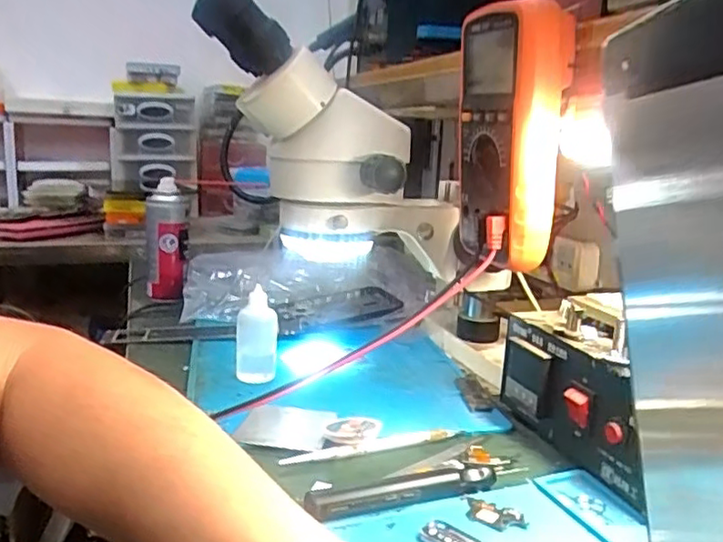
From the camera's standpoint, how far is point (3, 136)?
49.39 inches

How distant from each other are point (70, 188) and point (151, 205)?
55.2cm

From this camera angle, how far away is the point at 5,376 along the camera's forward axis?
0.303 meters

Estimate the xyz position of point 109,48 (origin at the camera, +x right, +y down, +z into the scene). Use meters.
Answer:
(-0.473, -0.418, 1.192)

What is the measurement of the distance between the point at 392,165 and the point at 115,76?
0.898m

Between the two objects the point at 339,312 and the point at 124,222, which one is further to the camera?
the point at 124,222

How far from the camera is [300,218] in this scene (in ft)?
1.876

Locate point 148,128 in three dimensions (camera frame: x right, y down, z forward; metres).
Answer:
(-0.411, -0.276, 1.227)

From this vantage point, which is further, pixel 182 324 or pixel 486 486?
pixel 182 324

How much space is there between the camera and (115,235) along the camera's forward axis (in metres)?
1.053

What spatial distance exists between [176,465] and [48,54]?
1.207m

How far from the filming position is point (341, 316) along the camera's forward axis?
2.455ft

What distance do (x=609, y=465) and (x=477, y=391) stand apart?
0.164m

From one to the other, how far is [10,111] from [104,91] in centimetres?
20.5

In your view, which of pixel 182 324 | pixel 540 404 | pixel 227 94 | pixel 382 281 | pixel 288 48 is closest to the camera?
pixel 540 404

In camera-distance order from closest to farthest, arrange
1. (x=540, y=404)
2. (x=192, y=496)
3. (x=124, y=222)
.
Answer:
(x=192, y=496)
(x=540, y=404)
(x=124, y=222)

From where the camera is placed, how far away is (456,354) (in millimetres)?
643

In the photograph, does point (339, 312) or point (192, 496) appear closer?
point (192, 496)

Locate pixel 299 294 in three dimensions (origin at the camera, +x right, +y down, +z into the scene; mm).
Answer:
(-77, 29, 783)

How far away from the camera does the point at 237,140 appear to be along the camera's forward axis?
4.225ft

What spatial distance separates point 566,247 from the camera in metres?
0.857

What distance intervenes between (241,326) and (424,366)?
18.3cm

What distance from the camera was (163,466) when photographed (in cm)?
27.1
